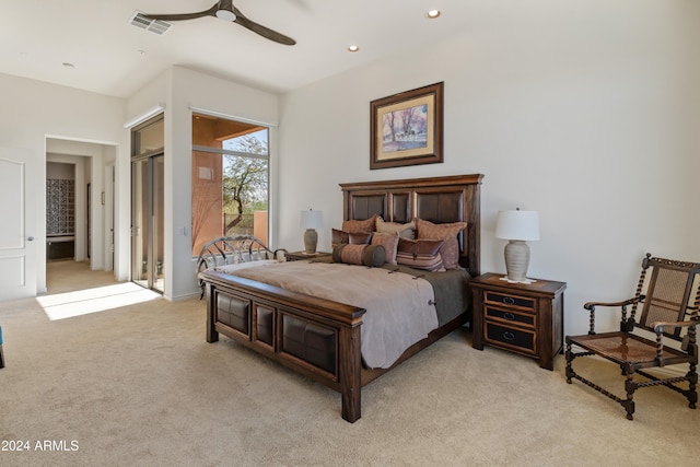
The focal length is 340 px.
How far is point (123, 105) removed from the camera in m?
6.24

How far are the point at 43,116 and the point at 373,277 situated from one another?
6.06 meters

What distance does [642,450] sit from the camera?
6.13 feet

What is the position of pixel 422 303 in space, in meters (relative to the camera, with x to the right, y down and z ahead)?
(0.59, 0.57, 2.79)

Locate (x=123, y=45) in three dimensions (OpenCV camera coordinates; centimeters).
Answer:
(-283, -235, 425)

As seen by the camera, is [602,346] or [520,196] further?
[520,196]

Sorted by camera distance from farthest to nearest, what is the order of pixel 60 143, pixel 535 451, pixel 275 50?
pixel 60 143 > pixel 275 50 > pixel 535 451

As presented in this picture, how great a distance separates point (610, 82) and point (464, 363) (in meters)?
2.76

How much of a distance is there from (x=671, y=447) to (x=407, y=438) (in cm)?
145

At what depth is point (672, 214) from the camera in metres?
2.72

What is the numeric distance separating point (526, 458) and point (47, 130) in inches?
291

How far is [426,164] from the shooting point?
4164 millimetres

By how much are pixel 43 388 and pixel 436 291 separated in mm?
3094

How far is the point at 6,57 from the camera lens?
4566 millimetres

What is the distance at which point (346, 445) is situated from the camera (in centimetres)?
188

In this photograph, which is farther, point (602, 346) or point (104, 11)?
point (104, 11)

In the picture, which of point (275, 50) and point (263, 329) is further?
point (275, 50)

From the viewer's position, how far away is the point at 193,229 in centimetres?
511

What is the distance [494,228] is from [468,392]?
1.84 metres

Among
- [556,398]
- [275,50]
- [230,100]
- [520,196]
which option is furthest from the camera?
[230,100]

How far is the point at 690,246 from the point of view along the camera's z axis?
2.66 metres

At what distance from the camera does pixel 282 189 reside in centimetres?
603

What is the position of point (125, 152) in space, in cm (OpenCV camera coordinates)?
(-410, -148, 621)
